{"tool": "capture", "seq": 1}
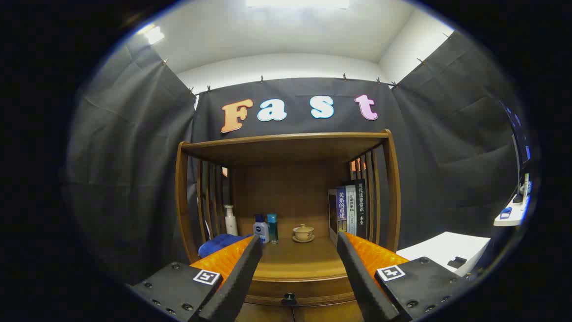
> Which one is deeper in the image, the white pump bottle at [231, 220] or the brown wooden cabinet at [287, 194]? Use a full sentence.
Comparing the white pump bottle at [231, 220] and the brown wooden cabinet at [287, 194], the more distant object is the brown wooden cabinet.
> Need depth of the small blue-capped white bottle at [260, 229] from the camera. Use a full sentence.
The small blue-capped white bottle at [260, 229] lies at roughly 0.585 m from the camera.
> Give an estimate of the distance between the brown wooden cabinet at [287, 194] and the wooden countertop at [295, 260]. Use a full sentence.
A straight line from the brown wooden cabinet at [287, 194] to the wooden countertop at [295, 260] would be 0.343 m long.
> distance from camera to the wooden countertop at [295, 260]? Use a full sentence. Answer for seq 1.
The wooden countertop at [295, 260] is at a depth of 0.405 m.
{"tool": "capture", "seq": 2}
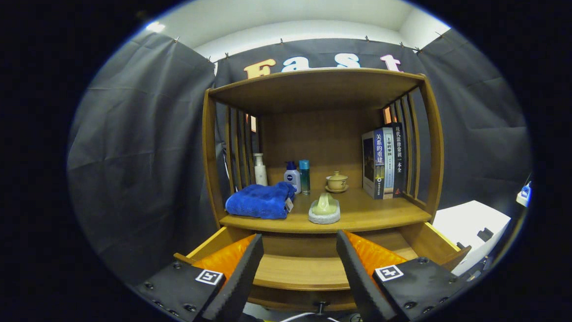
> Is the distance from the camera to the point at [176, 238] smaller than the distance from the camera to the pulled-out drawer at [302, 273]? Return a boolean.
False
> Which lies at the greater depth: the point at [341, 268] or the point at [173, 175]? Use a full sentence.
Of the point at [341, 268] and the point at [173, 175], the one with the larger depth is the point at [173, 175].
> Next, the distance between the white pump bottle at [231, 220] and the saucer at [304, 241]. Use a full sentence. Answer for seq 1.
From the white pump bottle at [231, 220] to the saucer at [304, 241] it is 0.312 m.
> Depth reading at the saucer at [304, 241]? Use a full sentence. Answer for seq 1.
The saucer at [304, 241] has a depth from the camera of 0.557 m.
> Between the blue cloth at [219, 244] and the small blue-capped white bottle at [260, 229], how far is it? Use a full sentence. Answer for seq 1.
The distance of the small blue-capped white bottle at [260, 229] from the blue cloth at [219, 244] is about 0.211 m.
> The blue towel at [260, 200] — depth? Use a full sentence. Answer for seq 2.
In camera coordinates, the blue towel at [260, 200] has a depth of 0.396 m.
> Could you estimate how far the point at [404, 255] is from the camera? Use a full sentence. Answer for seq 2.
The distance from the camera to the point at [404, 255] comes out to 0.263 m.
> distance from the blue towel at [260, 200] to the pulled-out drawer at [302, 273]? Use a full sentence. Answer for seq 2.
In the real scene, the blue towel at [260, 200] and the pulled-out drawer at [302, 273] are separated by 0.244 m, point to point.
